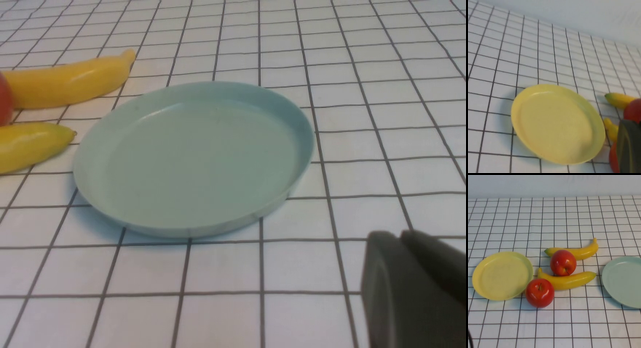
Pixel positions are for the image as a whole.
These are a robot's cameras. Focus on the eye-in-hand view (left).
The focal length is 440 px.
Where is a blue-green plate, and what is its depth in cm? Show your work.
Position in the image: (193, 155)
Edge pixels: (74, 179), (313, 142)
Size in pixels = sqrt((313 - 74)^2 + (179 - 142)^2) = 242 px
Real size: about 18.8 cm
Depth = focal length * real size / size in pixels = 440 * 18.8 / 242 = 34.2 cm
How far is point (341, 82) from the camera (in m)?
0.450
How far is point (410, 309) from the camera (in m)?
0.063
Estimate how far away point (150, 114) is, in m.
0.426
